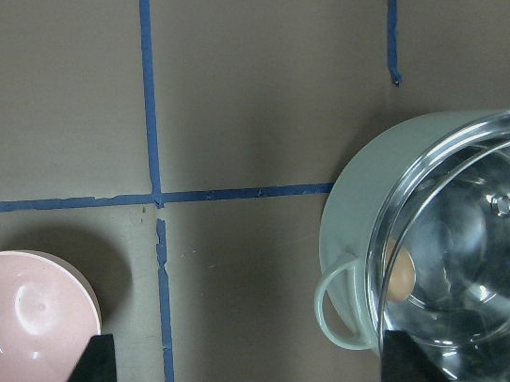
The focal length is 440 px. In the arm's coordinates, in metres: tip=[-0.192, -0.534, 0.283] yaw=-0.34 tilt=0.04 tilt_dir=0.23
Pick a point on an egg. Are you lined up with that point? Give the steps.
Egg: pixel (402, 280)
Spot straight below the gripper: (213, 220)
Error right in the picture: about 0.166 m
Error up in the picture: about -0.046 m
Picture right, in the arm's axes = (cos(yaw), sin(yaw)) = (cos(-0.34), sin(-0.34)) = (0.943, -0.333)
Picture up, in the arm's axes = (-sin(yaw), cos(yaw)) = (0.333, 0.943)
Move = error right * picture right + error up * picture up = 0.166 * (0.943, -0.333) + (-0.046) * (0.333, 0.943) = (0.141, -0.099) m
Target = tip + move = (-0.192, -0.534) + (0.141, -0.099) = (-0.051, -0.633) m
Length of the move = sqrt(0.141^2 + (-0.099)^2) = 0.172 m
Lined up (within 0.02 m)? 0.172 >= 0.02, so no
